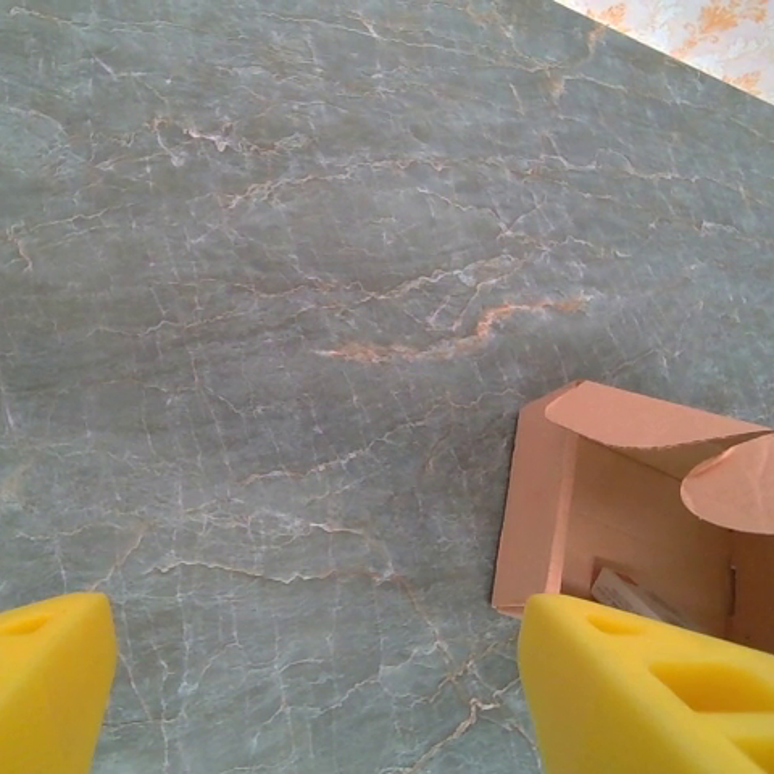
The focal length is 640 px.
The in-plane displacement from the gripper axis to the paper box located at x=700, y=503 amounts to 5 inches right and 2 inches down.
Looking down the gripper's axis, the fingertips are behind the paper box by 4 inches.
